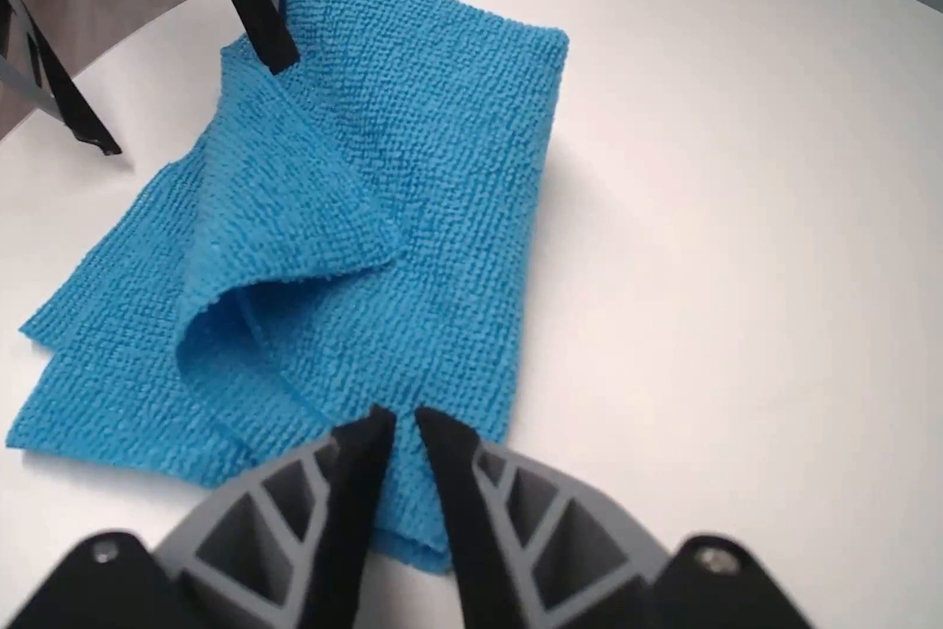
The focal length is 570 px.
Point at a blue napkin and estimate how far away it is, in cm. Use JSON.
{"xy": [398, 174], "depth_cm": 15.5}
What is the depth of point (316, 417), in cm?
12.0
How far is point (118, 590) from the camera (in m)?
0.06
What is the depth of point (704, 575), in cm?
6.6
